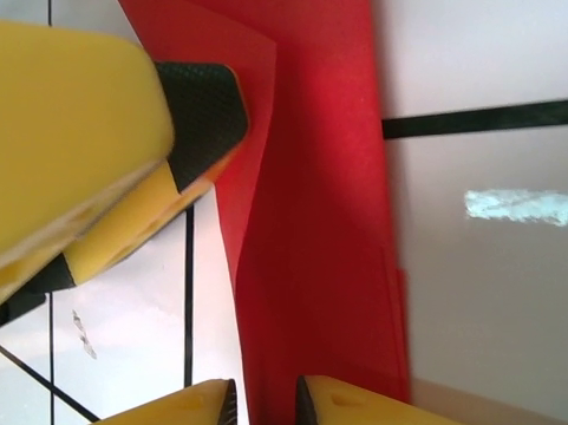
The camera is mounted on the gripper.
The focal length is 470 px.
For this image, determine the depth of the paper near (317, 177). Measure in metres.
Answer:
0.097
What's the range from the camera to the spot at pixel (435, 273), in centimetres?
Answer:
8.4
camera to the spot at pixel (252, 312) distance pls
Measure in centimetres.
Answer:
10.8
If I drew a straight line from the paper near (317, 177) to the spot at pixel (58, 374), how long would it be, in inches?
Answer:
6.4
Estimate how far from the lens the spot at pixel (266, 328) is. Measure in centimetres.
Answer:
10.5
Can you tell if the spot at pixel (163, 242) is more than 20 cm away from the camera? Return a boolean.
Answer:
False
